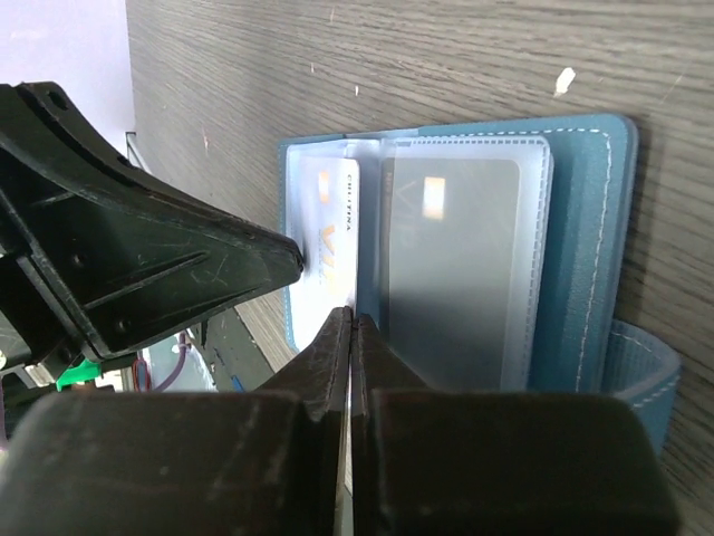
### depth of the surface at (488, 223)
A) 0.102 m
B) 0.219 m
A

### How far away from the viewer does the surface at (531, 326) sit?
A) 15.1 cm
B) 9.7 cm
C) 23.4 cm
B

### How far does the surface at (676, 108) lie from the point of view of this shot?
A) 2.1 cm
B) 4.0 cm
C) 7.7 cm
C

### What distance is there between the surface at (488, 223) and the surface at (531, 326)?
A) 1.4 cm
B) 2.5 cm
B

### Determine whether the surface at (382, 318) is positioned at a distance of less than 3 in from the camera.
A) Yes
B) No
B

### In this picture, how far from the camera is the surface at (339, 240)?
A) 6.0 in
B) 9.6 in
A

